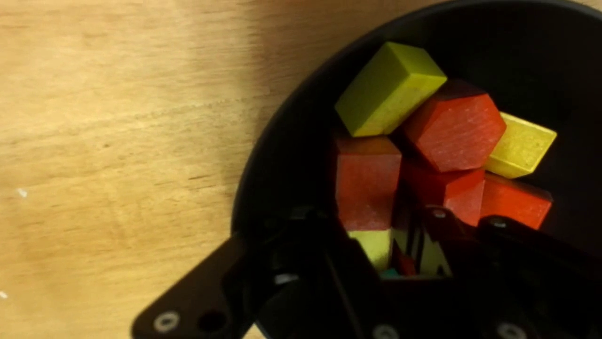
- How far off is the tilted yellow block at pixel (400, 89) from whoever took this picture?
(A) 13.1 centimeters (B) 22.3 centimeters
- A
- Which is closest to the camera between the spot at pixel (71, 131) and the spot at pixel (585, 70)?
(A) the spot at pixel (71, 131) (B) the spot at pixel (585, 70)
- B
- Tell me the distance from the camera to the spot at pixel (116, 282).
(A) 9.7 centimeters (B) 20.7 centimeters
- B
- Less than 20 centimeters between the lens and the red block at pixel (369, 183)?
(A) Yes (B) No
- A
